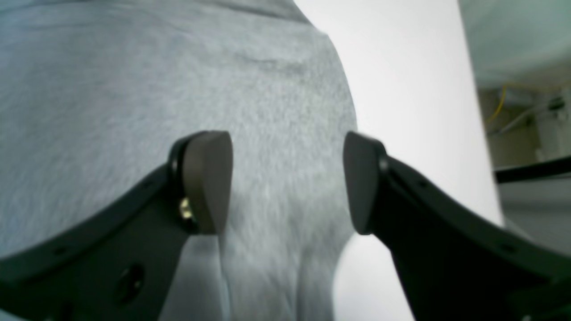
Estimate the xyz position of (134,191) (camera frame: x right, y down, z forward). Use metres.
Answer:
(-0.046, 0.009, 0.074)

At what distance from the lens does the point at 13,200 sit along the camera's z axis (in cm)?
17.9

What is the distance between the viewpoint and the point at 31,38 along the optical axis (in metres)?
0.213

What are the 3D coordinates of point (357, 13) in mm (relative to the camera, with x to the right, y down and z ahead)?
(80, -166, 272)

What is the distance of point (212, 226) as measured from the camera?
8.7cm

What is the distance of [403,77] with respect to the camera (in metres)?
0.259

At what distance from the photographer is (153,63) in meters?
0.224

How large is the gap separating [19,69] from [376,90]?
32.4 centimetres

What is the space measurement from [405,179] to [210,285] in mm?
167

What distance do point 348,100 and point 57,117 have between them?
25.5 centimetres

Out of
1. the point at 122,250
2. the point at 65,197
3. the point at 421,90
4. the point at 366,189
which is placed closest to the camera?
the point at 122,250

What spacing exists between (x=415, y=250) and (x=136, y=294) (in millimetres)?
78

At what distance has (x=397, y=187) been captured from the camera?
7.5cm

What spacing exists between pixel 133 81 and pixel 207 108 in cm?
6.9

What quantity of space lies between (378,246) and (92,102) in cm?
27.4

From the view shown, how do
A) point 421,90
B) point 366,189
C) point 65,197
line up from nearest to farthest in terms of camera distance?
point 366,189 → point 65,197 → point 421,90

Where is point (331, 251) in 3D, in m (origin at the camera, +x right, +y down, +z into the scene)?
(0.037, 0.075, 0.201)

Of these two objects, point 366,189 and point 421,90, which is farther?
point 421,90

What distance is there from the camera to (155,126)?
0.682ft

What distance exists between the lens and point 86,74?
212mm

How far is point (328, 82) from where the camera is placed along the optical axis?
244mm

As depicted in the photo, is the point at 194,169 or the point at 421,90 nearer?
the point at 194,169
